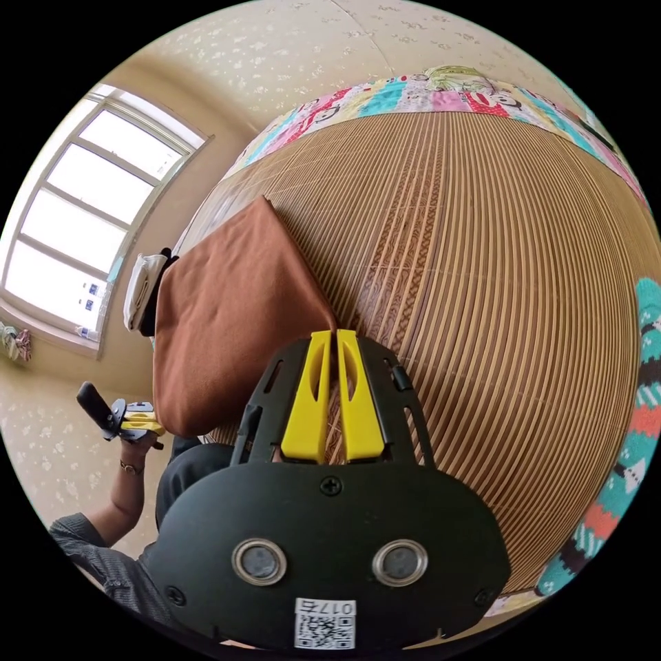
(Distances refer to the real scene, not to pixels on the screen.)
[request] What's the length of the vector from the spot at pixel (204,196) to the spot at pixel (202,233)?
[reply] Close to 93.4 centimetres.
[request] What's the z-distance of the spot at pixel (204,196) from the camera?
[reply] Somewhere near 105.2 centimetres.
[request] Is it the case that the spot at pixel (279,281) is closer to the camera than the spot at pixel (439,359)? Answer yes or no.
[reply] No.
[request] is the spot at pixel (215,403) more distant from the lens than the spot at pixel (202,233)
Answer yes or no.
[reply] No.
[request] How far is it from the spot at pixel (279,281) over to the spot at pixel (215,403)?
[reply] Just about 16.7 centimetres.
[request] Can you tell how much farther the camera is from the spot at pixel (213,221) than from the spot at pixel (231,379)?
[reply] Around 37.2 centimetres deeper.
